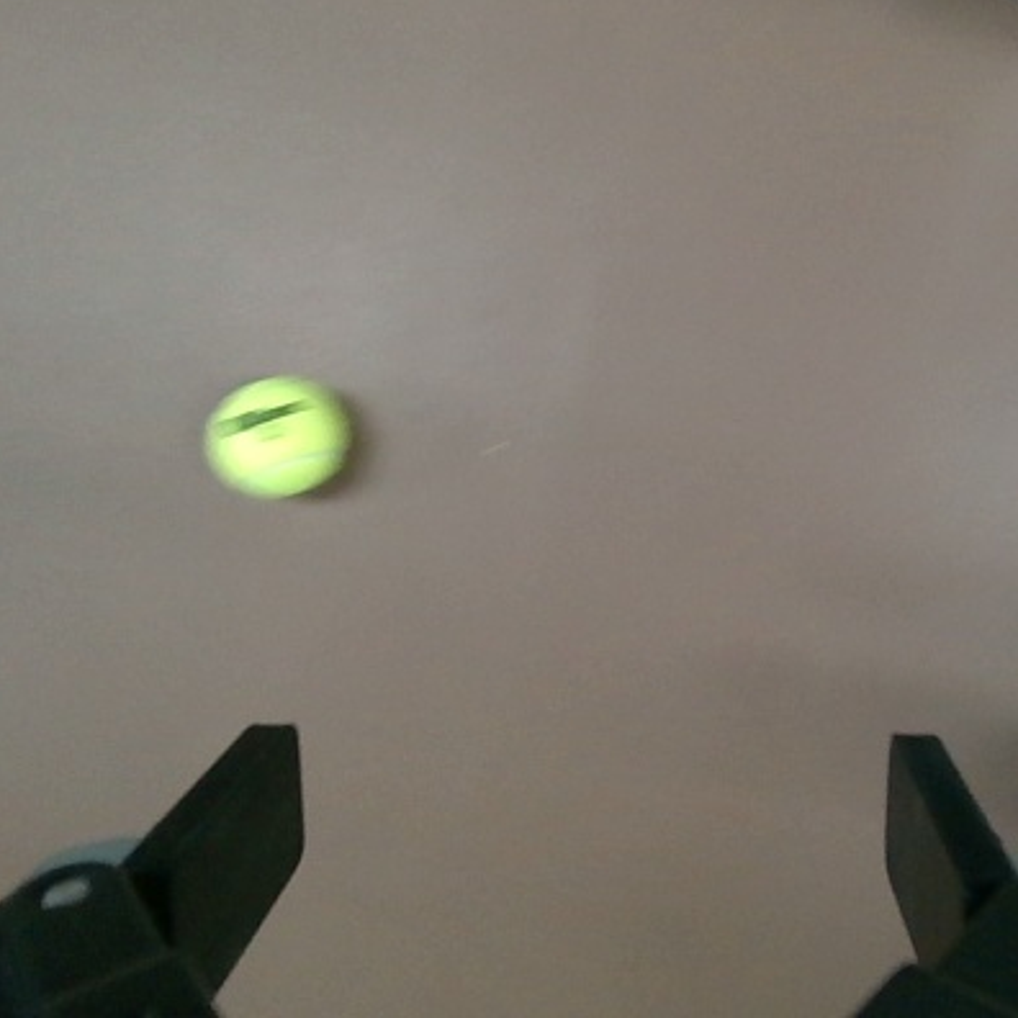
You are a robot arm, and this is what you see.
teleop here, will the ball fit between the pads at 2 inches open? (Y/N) N
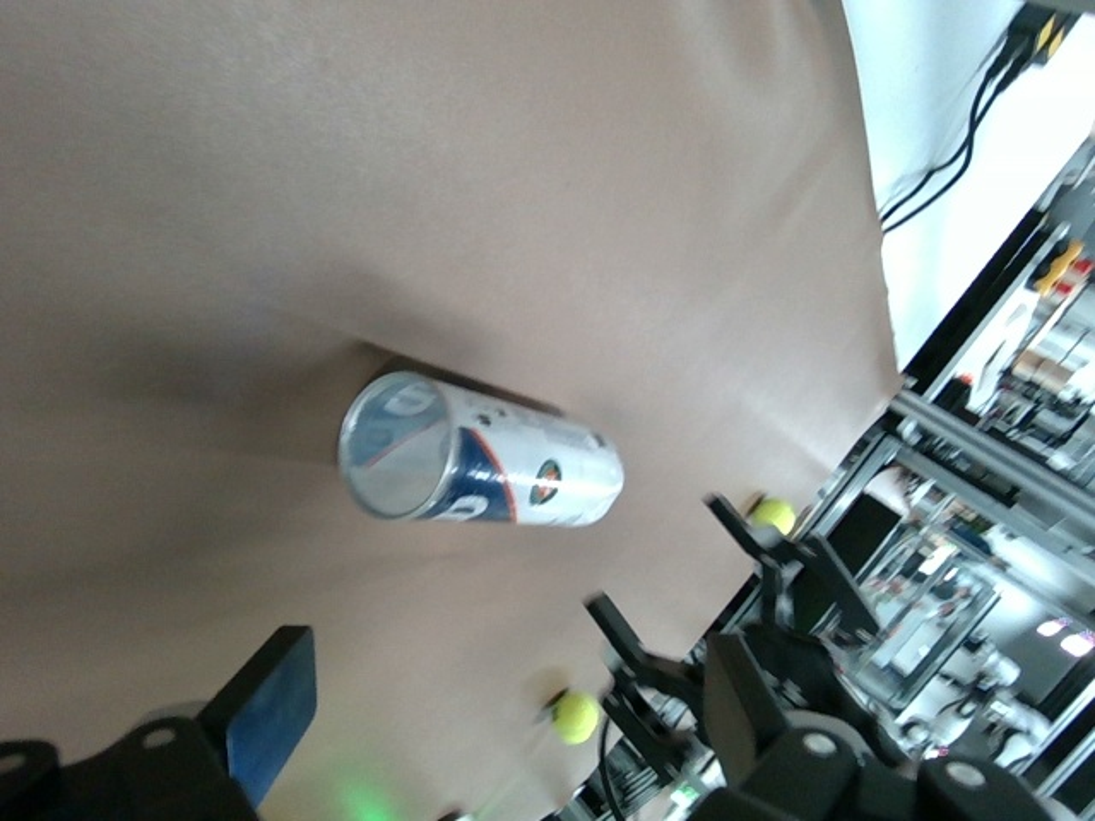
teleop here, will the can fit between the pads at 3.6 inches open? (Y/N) Y
